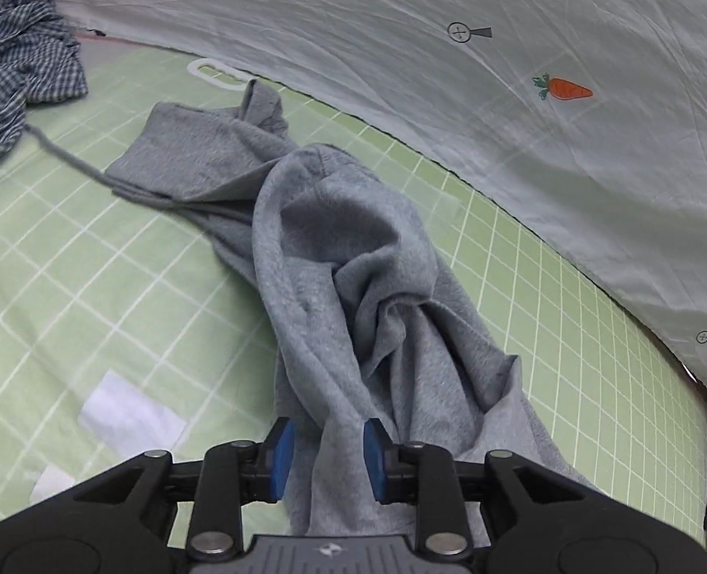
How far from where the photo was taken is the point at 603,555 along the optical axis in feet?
0.15

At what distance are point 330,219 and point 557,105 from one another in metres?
0.36

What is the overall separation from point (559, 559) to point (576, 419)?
378 mm

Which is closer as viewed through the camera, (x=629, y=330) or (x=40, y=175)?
(x=40, y=175)

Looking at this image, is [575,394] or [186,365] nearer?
[186,365]

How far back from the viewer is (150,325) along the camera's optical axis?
241 millimetres

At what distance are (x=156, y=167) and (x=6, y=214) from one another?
0.14 metres

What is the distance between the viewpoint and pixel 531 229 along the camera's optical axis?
1.630 ft

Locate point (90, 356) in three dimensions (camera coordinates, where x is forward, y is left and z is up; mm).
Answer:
(214, 170, -40)

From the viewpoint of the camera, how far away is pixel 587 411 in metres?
0.37

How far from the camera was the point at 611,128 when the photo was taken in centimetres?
39.5

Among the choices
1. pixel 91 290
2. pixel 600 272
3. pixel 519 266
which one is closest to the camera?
pixel 91 290

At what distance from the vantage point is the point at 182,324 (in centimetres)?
25.1

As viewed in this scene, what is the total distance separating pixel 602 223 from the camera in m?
0.47

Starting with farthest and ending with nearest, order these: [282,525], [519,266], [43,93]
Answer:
[519,266], [43,93], [282,525]

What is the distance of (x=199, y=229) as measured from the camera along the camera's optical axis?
296 mm

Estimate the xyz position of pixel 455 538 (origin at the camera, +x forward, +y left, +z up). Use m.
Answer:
(0.058, -0.019, -0.043)

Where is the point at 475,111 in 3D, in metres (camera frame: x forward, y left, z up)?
(0.456, -0.156, 0.227)

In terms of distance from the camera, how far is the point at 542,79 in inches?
15.66

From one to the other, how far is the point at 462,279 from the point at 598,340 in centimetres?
23.1

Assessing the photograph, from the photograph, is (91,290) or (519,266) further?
(519,266)

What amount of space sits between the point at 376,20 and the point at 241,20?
0.17 m

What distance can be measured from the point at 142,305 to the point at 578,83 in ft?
1.68
